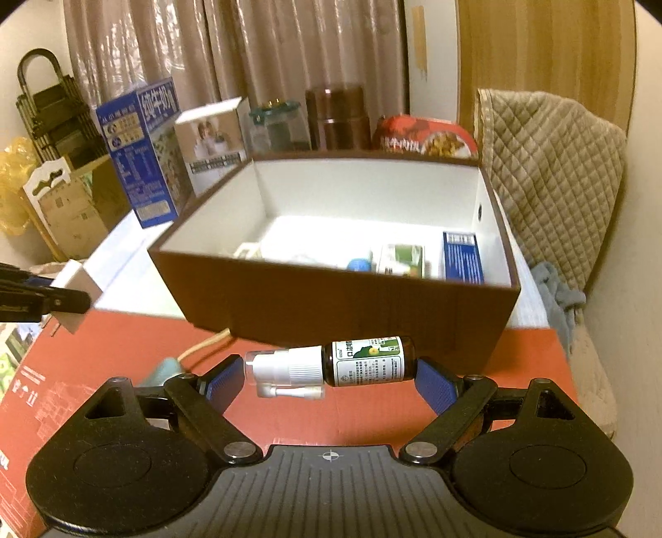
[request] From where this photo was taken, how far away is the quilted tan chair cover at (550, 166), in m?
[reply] 0.50
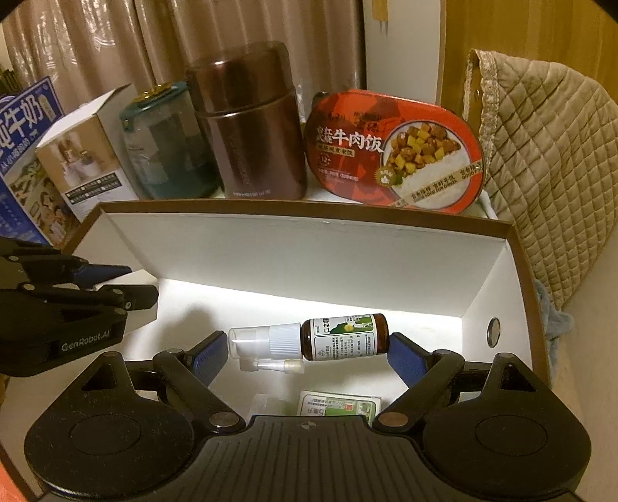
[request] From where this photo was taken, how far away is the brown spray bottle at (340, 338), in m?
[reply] 0.13
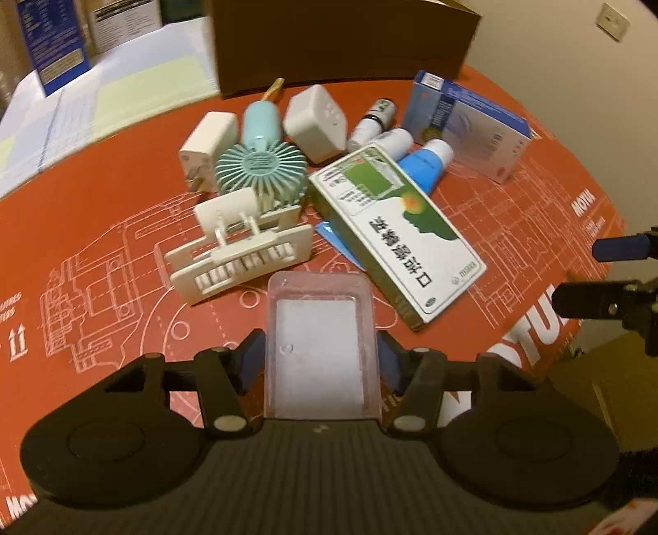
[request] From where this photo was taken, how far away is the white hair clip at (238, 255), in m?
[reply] 0.15
